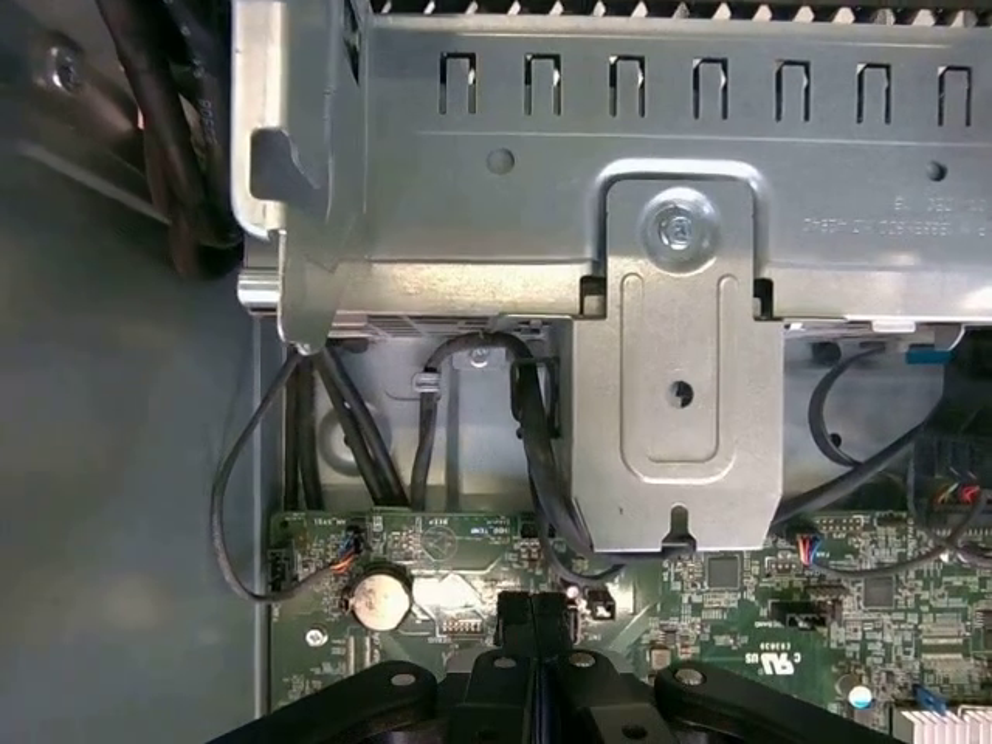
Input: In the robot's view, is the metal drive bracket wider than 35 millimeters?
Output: yes
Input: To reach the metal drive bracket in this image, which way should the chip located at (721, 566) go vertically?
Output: up
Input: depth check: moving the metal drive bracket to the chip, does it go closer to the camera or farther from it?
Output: farther
